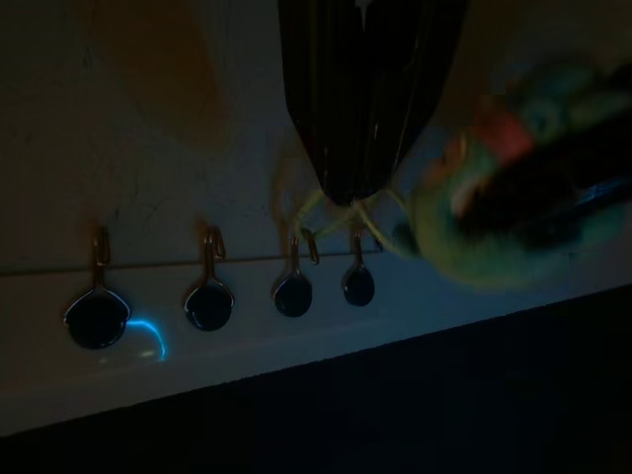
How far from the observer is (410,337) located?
0.269 meters

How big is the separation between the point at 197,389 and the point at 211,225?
0.081 m

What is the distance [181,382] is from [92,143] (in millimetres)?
116

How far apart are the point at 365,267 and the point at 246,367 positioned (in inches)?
3.67

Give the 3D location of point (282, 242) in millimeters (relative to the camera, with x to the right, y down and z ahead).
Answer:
(-18, 0, 214)

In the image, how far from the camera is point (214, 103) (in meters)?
0.192

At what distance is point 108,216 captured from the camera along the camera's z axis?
0.169 m

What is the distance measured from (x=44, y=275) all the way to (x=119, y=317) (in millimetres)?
34

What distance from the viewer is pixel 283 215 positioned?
21.4 cm

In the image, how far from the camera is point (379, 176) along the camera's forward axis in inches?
3.53

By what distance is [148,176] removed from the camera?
177 millimetres

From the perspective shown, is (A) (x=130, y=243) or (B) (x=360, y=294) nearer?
(A) (x=130, y=243)

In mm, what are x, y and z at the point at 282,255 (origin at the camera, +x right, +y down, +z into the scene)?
(-18, 7, 214)

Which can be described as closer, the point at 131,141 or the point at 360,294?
the point at 131,141

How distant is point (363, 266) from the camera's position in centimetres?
24.4

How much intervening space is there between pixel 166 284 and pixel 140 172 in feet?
0.172

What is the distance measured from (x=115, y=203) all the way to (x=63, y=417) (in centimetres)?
9.3

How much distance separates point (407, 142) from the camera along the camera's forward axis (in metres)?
0.084

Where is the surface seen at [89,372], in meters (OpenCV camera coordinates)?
(-0.098, 0.056, 0.168)

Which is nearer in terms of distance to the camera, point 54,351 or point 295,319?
point 54,351

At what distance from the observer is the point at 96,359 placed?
169 mm
